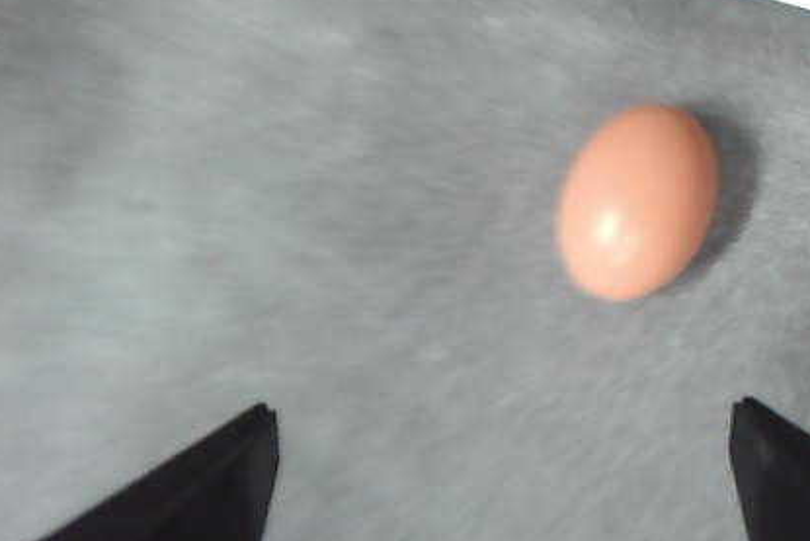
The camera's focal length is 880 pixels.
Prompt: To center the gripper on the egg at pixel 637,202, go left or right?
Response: right

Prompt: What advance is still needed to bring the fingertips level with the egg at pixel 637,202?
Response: 12.4 centimetres

